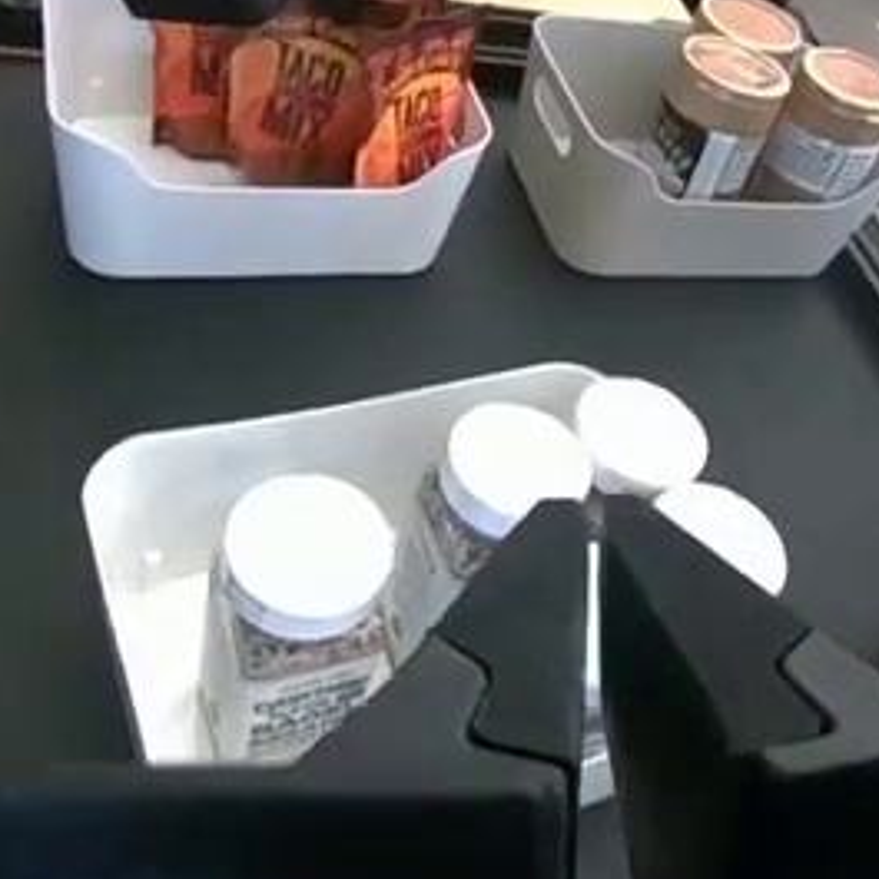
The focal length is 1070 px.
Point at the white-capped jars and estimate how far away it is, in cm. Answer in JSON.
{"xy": [310, 602], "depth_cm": 26.8}
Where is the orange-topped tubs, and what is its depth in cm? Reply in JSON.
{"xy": [754, 94], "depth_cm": 52.4}
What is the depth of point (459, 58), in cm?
49.4
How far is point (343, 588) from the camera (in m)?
0.273
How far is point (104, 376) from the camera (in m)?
0.447
